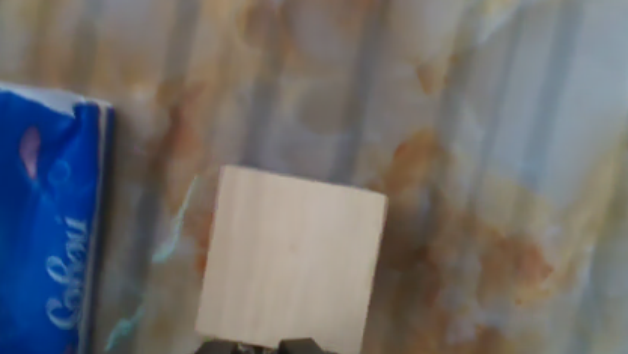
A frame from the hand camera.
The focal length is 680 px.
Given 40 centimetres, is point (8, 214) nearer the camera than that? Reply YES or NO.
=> YES
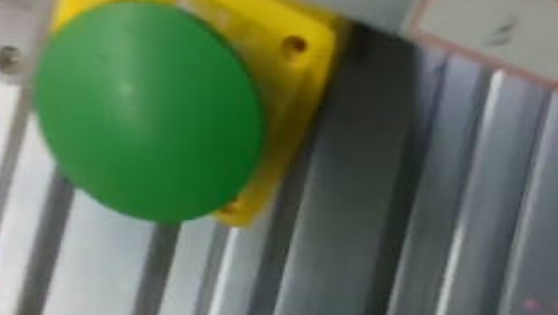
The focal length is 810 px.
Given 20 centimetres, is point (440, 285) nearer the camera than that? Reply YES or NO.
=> NO
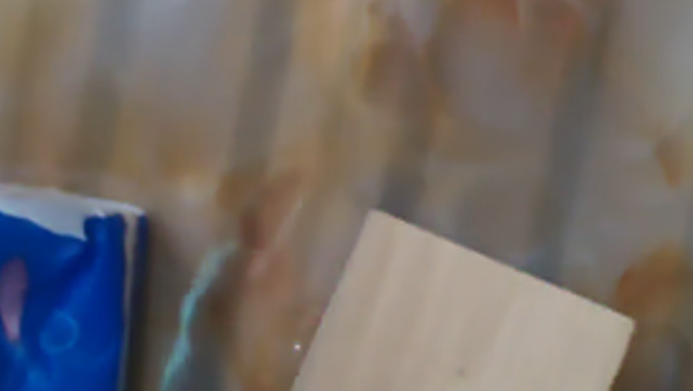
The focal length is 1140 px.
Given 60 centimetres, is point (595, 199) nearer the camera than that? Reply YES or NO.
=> YES
